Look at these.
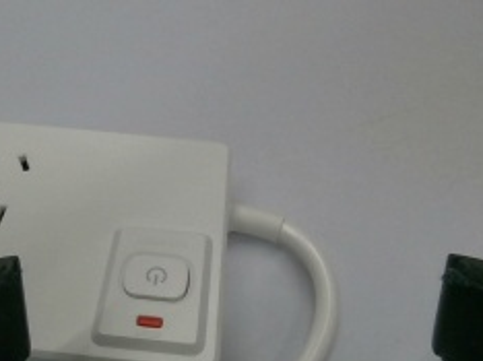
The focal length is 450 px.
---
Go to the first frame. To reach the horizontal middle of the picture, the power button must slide right.
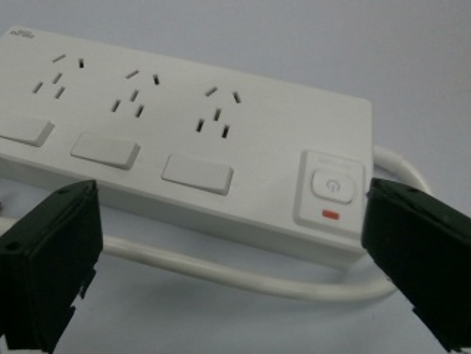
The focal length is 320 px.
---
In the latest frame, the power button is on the right.
